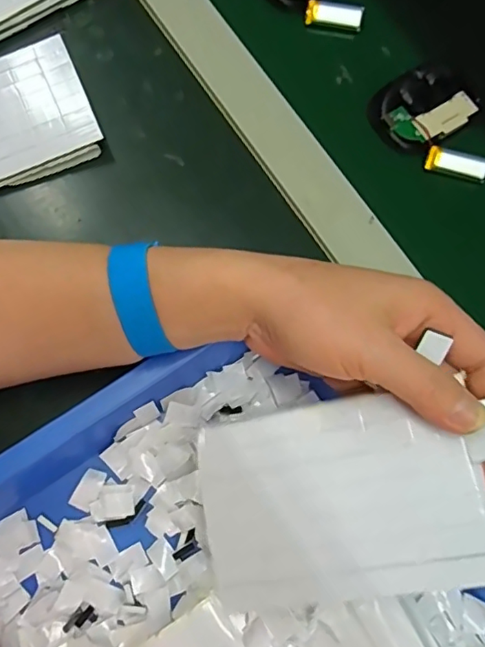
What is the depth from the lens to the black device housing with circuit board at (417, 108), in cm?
38.4
